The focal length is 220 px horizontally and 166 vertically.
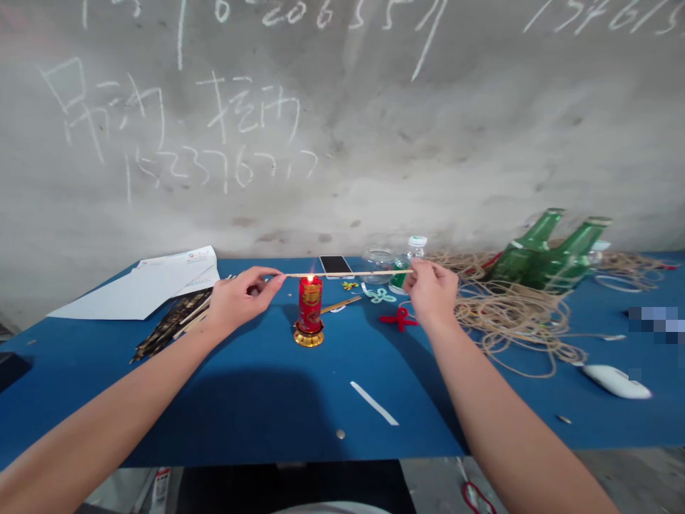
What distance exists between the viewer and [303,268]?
664mm

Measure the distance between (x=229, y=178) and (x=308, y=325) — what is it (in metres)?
0.558

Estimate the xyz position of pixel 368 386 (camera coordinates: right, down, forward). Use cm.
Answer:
(3.5, 24.6, 33.3)

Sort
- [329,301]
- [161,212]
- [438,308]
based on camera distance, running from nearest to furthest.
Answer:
[438,308] → [329,301] → [161,212]

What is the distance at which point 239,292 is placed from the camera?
0.269 m

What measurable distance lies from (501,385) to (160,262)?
84.1cm

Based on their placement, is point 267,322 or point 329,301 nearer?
point 267,322

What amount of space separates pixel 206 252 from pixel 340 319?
21.10 inches

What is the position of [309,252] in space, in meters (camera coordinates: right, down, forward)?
(-0.121, -0.020, 0.793)

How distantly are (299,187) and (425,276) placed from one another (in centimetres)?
49.4

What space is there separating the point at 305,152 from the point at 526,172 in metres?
0.632

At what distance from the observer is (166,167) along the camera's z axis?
1.733 ft

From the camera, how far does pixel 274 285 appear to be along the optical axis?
30.2cm

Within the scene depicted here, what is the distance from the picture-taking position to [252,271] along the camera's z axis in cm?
28.0

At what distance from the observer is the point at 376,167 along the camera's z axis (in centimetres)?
65.7

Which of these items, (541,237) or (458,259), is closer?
(541,237)

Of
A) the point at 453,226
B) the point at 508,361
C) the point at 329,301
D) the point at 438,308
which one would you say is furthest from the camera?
the point at 453,226

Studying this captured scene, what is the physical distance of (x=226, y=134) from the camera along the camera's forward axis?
0.521 m

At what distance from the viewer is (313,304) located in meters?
0.338

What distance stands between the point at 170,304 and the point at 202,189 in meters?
0.430

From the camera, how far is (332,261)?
2.408 feet

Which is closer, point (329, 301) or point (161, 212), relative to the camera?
point (329, 301)

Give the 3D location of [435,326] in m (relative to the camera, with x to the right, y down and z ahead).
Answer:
(0.119, 0.122, 0.325)
